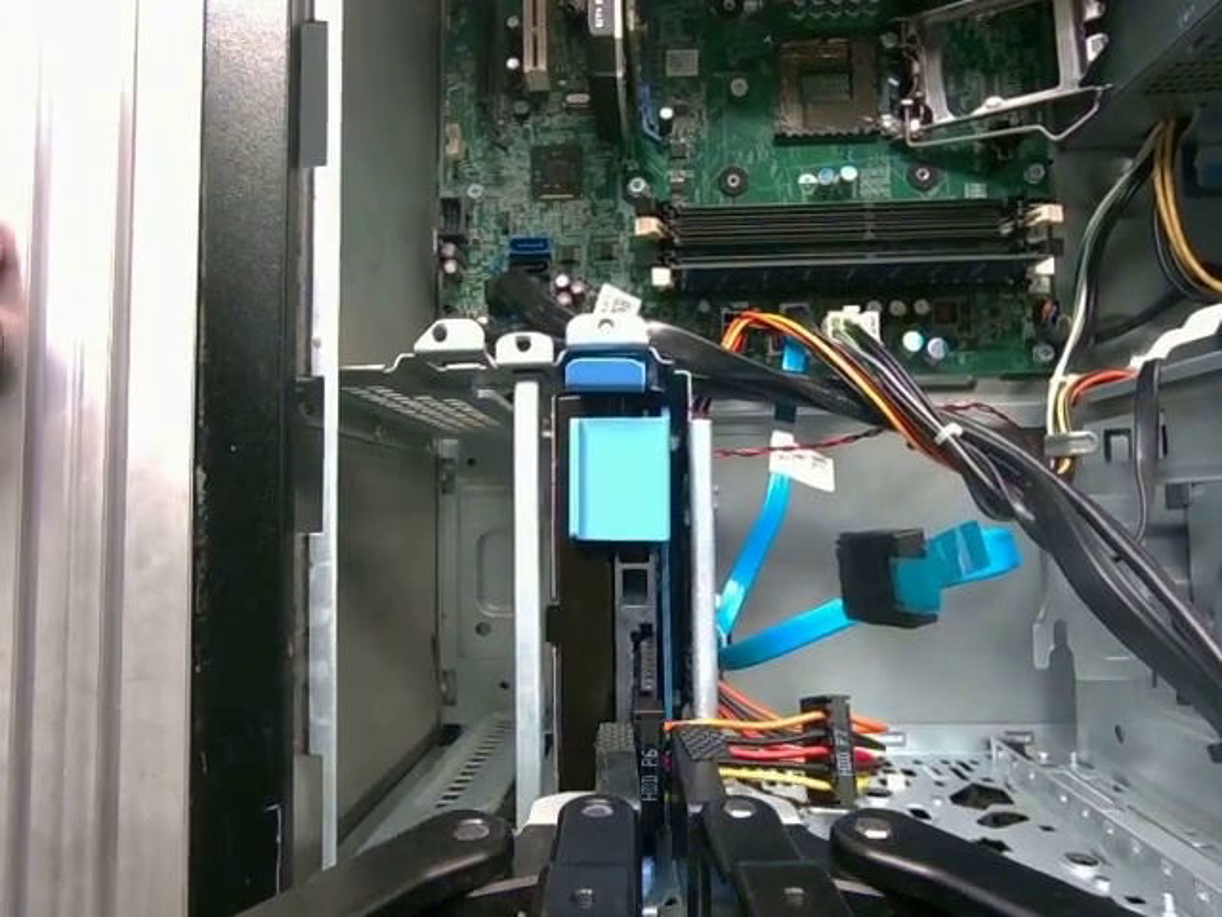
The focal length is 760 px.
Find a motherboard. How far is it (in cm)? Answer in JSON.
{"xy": [711, 157], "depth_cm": 30.5}
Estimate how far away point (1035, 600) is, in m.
0.303
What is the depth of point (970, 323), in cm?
29.4
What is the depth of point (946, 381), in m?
0.300
